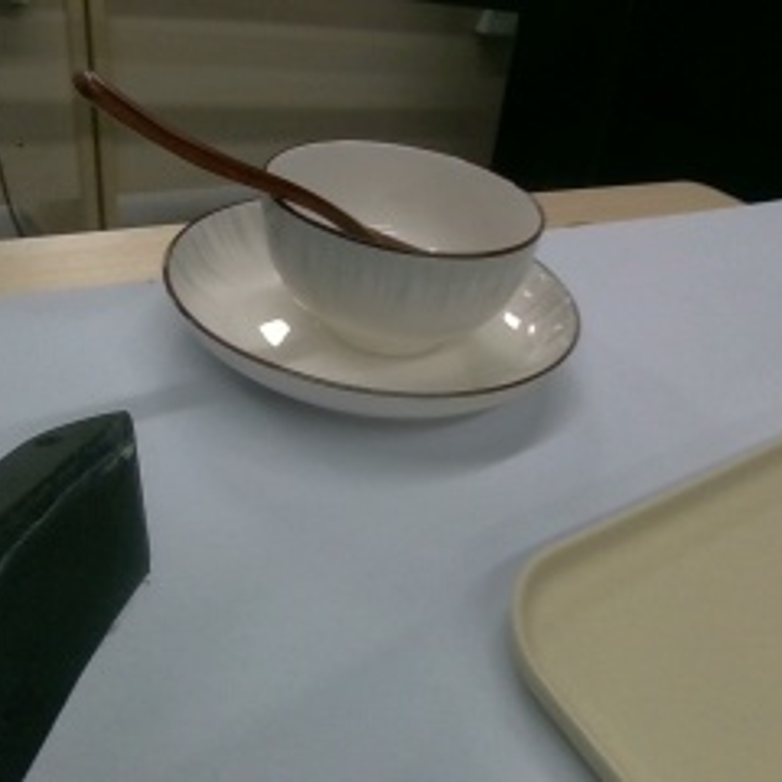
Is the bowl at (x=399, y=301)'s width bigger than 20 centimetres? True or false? False
